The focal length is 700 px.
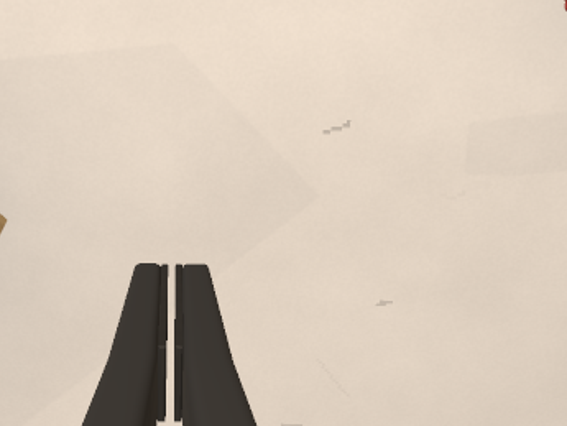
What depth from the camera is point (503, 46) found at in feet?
0.469

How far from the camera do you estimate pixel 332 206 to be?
0.155 m

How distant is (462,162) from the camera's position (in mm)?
154

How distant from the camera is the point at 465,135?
151 millimetres

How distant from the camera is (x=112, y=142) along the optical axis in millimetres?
142

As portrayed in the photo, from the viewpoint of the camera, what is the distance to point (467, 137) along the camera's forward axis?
0.151m

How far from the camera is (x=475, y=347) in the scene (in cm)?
17.8

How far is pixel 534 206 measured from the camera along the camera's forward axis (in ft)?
0.528
